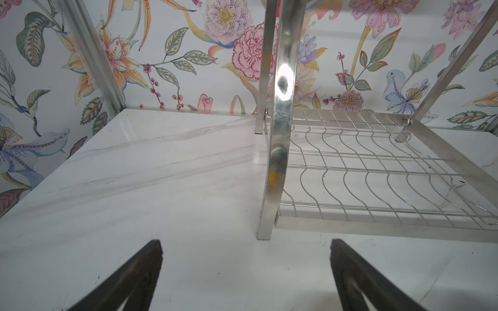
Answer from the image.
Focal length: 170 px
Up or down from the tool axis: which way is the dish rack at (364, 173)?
Down
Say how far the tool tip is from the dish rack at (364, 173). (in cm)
About 36.0 cm
